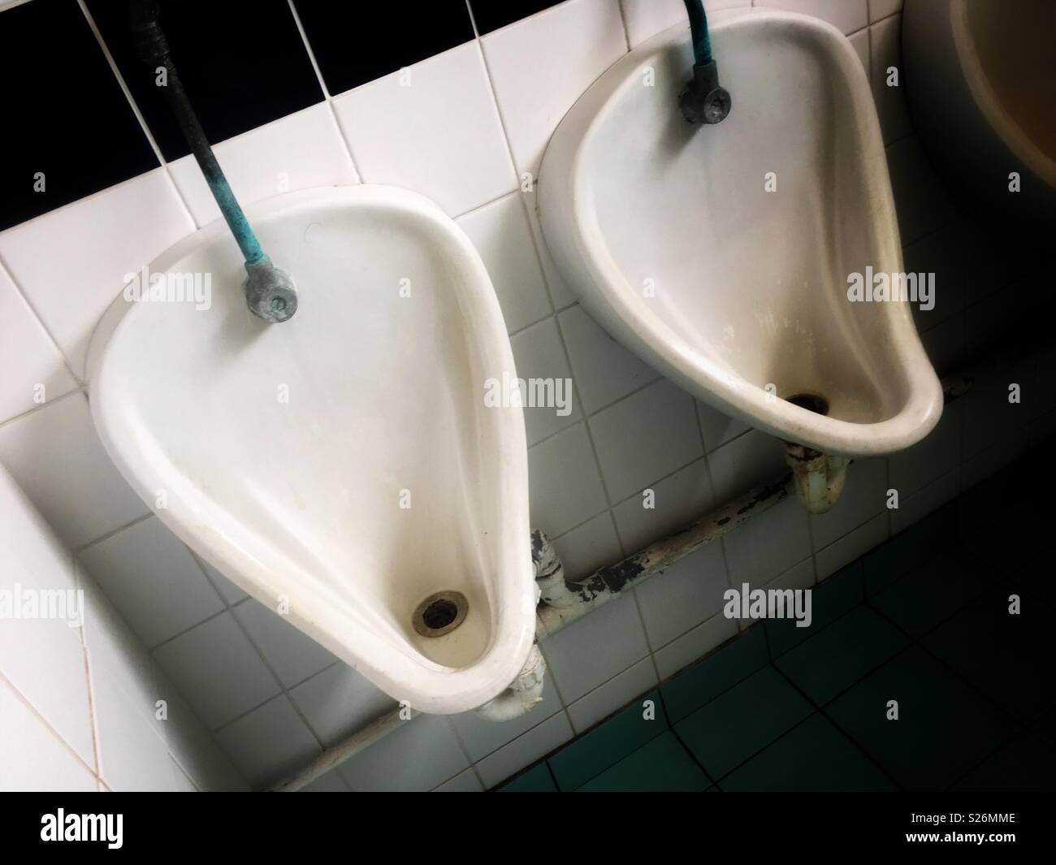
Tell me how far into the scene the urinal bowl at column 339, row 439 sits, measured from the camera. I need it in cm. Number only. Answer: 81.9
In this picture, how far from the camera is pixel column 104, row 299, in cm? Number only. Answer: 74.8
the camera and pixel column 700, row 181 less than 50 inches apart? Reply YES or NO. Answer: YES
